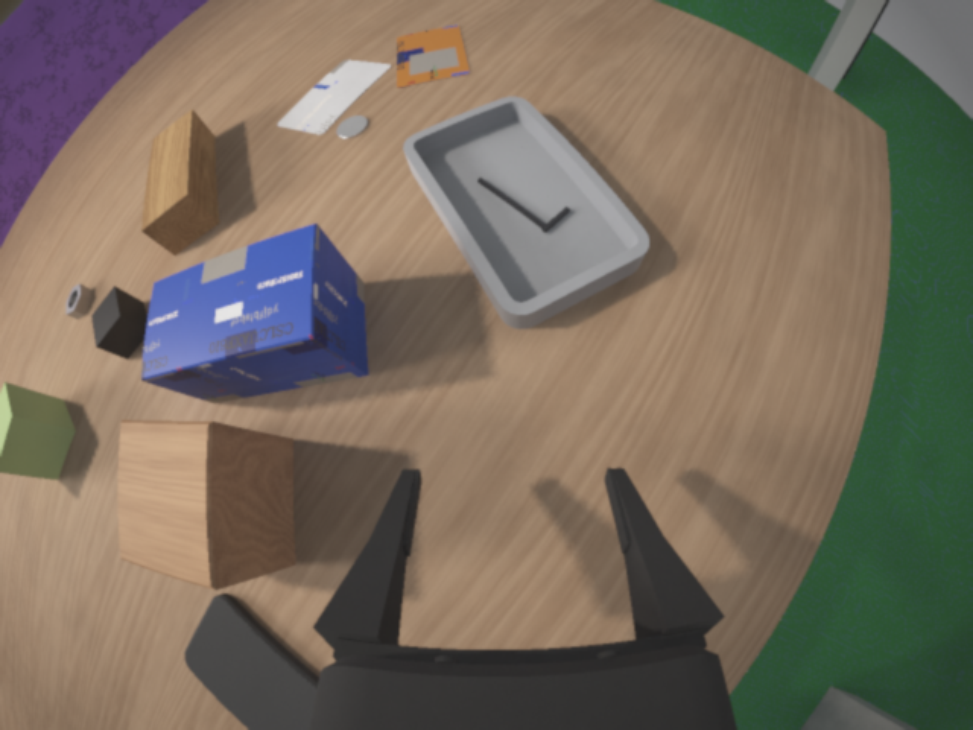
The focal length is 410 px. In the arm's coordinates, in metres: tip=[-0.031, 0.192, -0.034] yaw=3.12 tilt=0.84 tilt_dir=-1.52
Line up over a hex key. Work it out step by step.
Hex key: at (523, 210)
Where the gripper would land if lowered straight down: (516, 475)
Error right in the picture ≈ 0.006 m
Error up in the picture ≈ 0.129 m
Picture right, in the arm's axes = (cos(yaw), sin(yaw)) = (cos(3.12), sin(3.12)) = (-1.000, 0.022)
Picture up, in the arm's axes = (-sin(yaw), cos(yaw)) = (-0.022, -1.000)
Move = error right × picture right + error up × picture up = 0.006 × (-1.000, 0.022) + 0.129 × (-0.022, -1.000) = (-0.009, -0.129) m
New position = tip + move = (-0.031, 0.192) + (-0.009, -0.129) = (-0.040, 0.063) m
Distance to move = √((-0.009)² + (-0.129)²) = 0.129 m
Already lined up (within 0.02 m)? 0.129 ≥ 0.02, so no
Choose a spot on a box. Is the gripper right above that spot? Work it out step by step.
Box: at (257, 321)
Where the gripper would land if lowered straight down: (516, 475)
Error right in the picture ≈ -0.095 m
Error up in the picture ≈ 0.053 m
Picture right, in the arm's axes = (cos(yaw), sin(yaw)) = (cos(3.12), sin(3.12)) = (-1.000, 0.022)
Picture up, in the arm's axes = (-sin(yaw), cos(yaw)) = (-0.022, -1.000)
Move = error right × picture right + error up × picture up = -0.095 × (-1.000, 0.022) + 0.053 × (-0.022, -1.000) = (0.094, -0.055) m
New position = tip + move = (-0.031, 0.192) + (0.094, -0.055) = (0.063, 0.137) m
Distance to move = √(0.094² + (-0.055)²) = 0.109 m
Lined up (within 0.02 m)? 0.109 ≥ 0.02, so no
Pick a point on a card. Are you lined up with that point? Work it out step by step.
Card: at (332, 96)
Where the gripper would land if lowered straight down: (516, 475)
Error right in the picture ≈ -0.133 m
Error up in the picture ≈ 0.263 m
Picture right, in the arm's axes = (cos(yaw), sin(yaw)) = (cos(3.12), sin(3.12)) = (-1.000, 0.022)
Picture up, in the arm's axes = (-sin(yaw), cos(yaw)) = (-0.022, -1.000)
Move = error right × picture right + error up × picture up = -0.133 × (-1.000, 0.022) + 0.263 × (-0.022, -1.000) = (0.127, -0.266) m
New position = tip + move = (-0.031, 0.192) + (0.127, -0.266) = (0.096, -0.074) m
Distance to move = √(0.127² + (-0.266)²) = 0.295 m
Lined up (within 0.02 m)? 0.295 ≥ 0.02, so no
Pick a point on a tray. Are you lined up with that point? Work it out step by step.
Tray: at (540, 187)
Where the gripper would land if lowered straight down: (516, 475)
Error right in the picture ≈ 0.016 m
Error up in the picture ≈ 0.147 m
Picture right, in the arm's axes = (cos(yaw), sin(yaw)) = (cos(3.12), sin(3.12)) = (-1.000, 0.022)
Picture up, in the arm's axes = (-sin(yaw), cos(yaw)) = (-0.022, -1.000)
Move = error right × picture right + error up × picture up = 0.016 × (-1.000, 0.022) + 0.147 × (-0.022, -1.000) = (-0.019, -0.147) m
New position = tip + move = (-0.031, 0.192) + (-0.019, -0.147) = (-0.050, 0.045) m
Distance to move = √((-0.019)² + (-0.147)²) = 0.148 m
Lined up (within 0.02 m)? 0.148 ≥ 0.02, so no
